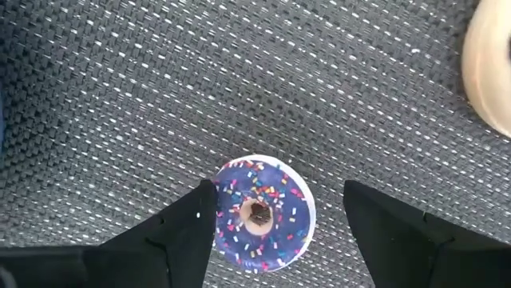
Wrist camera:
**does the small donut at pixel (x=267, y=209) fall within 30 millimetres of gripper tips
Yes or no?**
Yes.

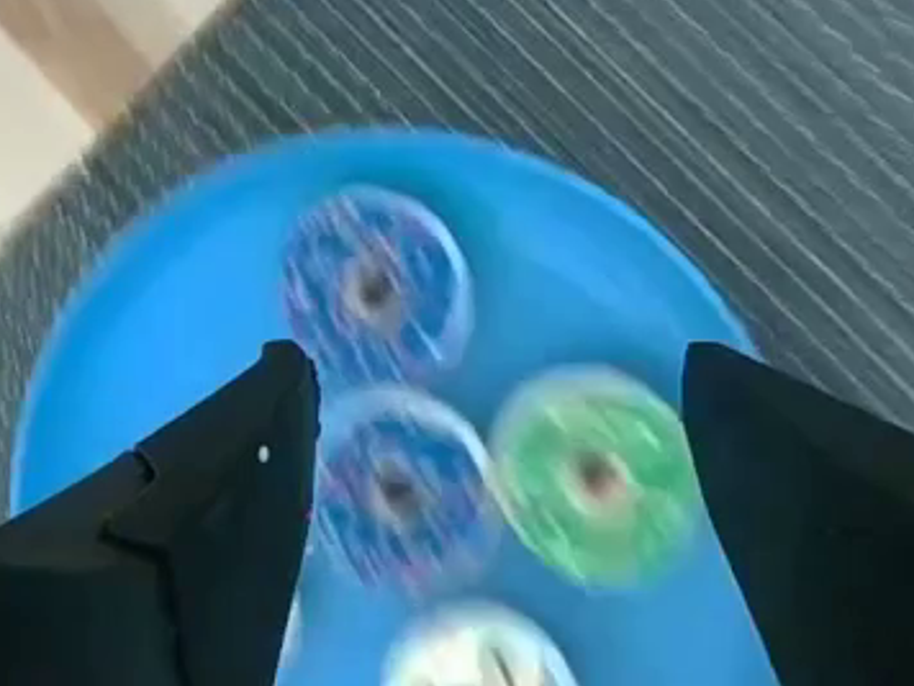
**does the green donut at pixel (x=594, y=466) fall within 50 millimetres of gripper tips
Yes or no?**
No.

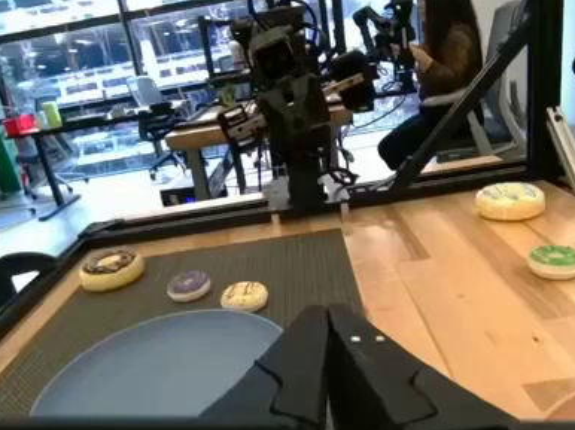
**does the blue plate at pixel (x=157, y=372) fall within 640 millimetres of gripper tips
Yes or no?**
Yes.

